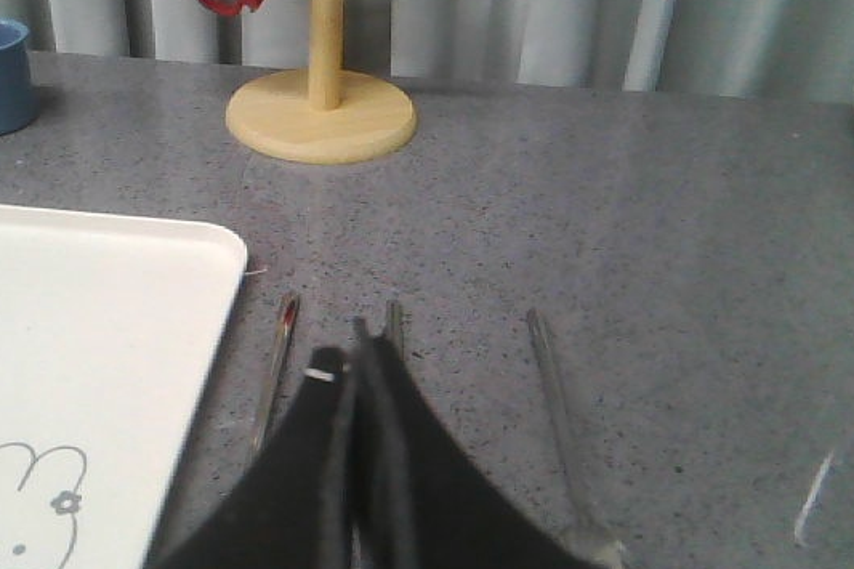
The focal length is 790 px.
Question: To push the spoon seen at (x=588, y=536) away from the gripper, which side of it should your hand go on, left or right, as seen from the camera?
Answer: left

Question: If the spoon seen at (x=588, y=536) were removed, would the number of items to the left of the gripper, from the camera's view, go down?
Answer: no

